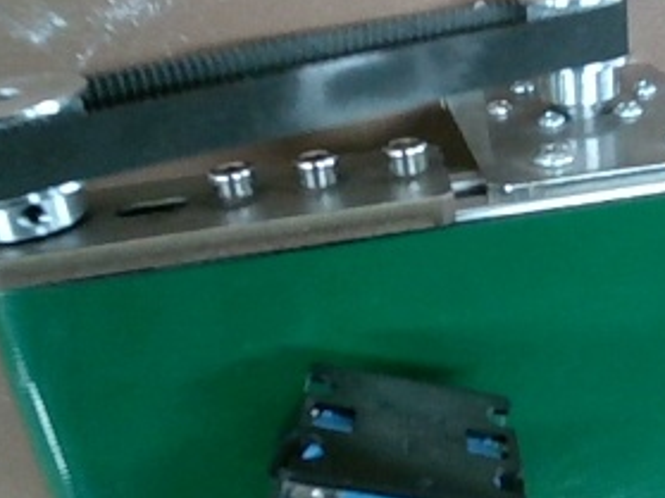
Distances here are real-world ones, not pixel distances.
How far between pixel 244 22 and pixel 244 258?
72 millimetres

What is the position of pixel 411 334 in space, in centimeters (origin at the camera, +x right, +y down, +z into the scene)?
(1.4, 1.5, 15.8)

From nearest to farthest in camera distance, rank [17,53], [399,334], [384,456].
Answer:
1. [384,456]
2. [399,334]
3. [17,53]

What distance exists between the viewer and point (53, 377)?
162 mm

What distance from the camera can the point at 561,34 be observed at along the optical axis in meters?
0.168

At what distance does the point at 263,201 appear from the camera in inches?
6.10

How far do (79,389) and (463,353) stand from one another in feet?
0.216

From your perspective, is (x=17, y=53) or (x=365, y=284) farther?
(x=17, y=53)

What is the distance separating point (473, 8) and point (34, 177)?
0.306 feet

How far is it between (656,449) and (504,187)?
61mm

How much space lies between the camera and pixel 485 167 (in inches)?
6.29

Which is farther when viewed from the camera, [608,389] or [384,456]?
[608,389]

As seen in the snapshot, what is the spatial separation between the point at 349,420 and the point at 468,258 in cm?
3.3

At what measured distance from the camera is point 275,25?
0.203 meters

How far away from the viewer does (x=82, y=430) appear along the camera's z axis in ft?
0.546

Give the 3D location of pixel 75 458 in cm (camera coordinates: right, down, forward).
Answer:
(-4.5, 3.7, 16.9)

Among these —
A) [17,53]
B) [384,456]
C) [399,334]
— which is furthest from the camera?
[17,53]

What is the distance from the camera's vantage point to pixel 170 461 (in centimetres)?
16.9

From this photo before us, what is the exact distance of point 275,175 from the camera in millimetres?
160

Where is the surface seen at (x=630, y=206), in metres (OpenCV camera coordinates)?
(0.050, -0.007, 0.149)

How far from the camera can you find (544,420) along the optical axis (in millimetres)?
166
